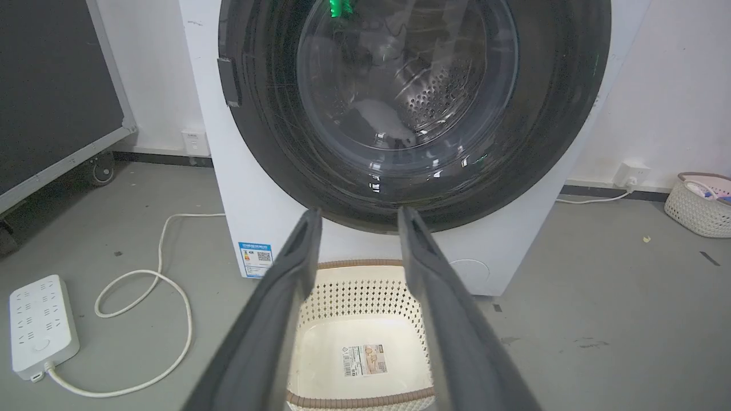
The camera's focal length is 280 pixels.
Which has the larger depth value, the machine at (251, 217) or the door at (548, 113)?
the machine

the spot at (641, 174) further from lens than the spot at (219, 92)
Write 1 for yes and 0 for no.
1

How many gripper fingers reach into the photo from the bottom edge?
Two

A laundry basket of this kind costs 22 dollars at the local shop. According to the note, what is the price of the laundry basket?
22 dollars

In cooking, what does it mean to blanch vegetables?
It means boiling them briefly and then cooling them quickly in cold or iced water.

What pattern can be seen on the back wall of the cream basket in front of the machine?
It has rows of small holes.

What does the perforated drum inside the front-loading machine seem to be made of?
Shiny metal

